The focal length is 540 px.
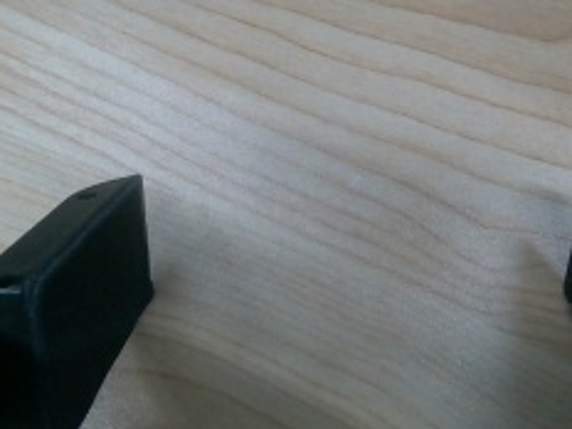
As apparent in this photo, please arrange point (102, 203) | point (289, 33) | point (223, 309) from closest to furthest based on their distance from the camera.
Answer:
1. point (102, 203)
2. point (223, 309)
3. point (289, 33)

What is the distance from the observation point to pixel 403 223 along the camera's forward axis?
0.109 meters

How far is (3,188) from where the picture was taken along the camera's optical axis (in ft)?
0.380

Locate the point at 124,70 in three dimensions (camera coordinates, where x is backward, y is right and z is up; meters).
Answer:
(-0.128, -0.039, 0.035)

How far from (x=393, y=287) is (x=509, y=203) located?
3.1cm

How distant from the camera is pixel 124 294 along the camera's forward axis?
0.272 ft

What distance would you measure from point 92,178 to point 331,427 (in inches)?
2.76

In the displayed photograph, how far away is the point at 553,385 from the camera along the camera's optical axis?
95 mm

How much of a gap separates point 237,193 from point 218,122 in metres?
0.019

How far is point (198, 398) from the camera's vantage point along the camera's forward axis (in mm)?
97

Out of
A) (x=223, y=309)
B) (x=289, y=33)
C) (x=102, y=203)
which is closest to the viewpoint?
(x=102, y=203)

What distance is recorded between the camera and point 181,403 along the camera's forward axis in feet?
0.317

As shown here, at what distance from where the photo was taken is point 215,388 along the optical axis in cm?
9.7

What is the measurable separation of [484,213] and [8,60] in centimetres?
11.7

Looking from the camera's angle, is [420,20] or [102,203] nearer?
[102,203]

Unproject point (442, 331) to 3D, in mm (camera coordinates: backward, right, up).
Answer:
(-99, 29, -22)

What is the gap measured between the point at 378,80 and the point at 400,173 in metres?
0.025

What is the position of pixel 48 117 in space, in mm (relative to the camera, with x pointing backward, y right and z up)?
(-123, -54, 22)

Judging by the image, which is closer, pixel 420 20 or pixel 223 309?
pixel 223 309

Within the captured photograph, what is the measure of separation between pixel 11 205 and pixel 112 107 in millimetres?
30

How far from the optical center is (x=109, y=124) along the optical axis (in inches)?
4.78

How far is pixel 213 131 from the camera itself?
0.392ft
